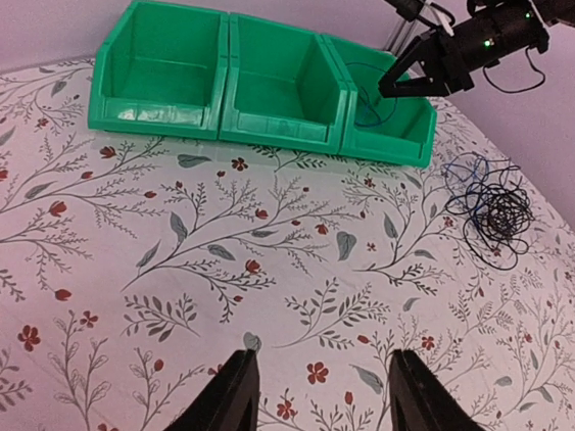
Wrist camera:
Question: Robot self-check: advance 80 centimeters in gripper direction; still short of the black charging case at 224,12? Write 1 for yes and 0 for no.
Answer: Black charging case not visible

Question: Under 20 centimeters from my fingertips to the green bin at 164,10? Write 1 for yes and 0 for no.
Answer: 0

